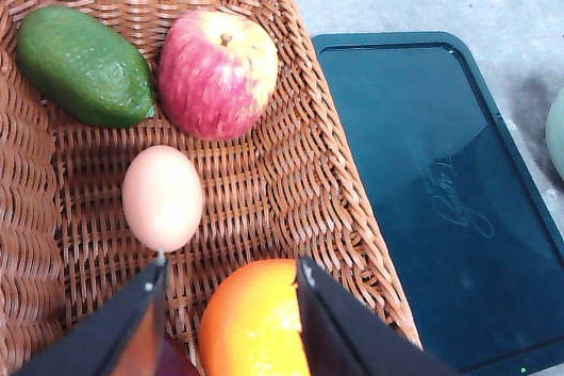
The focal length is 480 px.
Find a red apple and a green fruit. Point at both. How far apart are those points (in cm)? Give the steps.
Red apple: pixel (217, 76), depth ≈ 26.1 cm
Green fruit: pixel (76, 60), depth ≈ 25.9 cm
Difference across the image ≈ 7.6 cm
Depth difference = 26.1 − 25.9 = 0.2 cm
Distance = √(difference across the image² + depth difference²) = √(7.6² + 0.2²) = 7.6 cm
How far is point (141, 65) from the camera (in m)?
0.278
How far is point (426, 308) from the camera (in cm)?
31.8
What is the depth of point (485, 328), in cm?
32.3
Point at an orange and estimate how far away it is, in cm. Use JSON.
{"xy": [255, 364], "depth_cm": 21.3}
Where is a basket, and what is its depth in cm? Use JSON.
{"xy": [51, 244], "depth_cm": 25.8}
